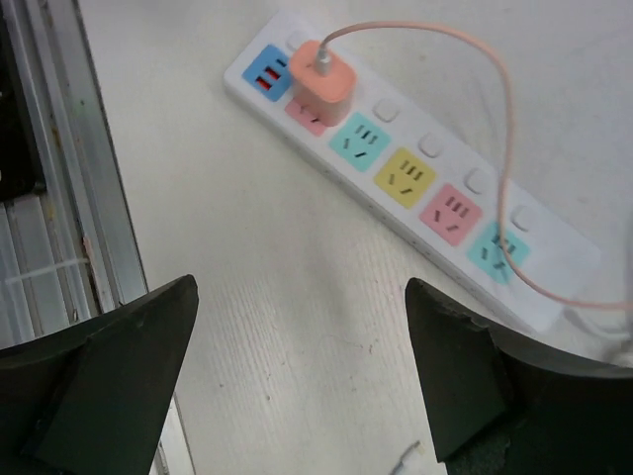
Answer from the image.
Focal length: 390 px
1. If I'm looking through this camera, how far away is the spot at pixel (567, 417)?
5.5 cm
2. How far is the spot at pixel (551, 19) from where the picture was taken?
31.6 cm
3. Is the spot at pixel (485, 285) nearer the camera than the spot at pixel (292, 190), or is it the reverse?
the spot at pixel (485, 285)
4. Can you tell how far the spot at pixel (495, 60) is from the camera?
31.5 cm
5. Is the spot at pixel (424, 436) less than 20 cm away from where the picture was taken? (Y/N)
N
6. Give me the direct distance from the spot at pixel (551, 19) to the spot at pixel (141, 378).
39.0 cm
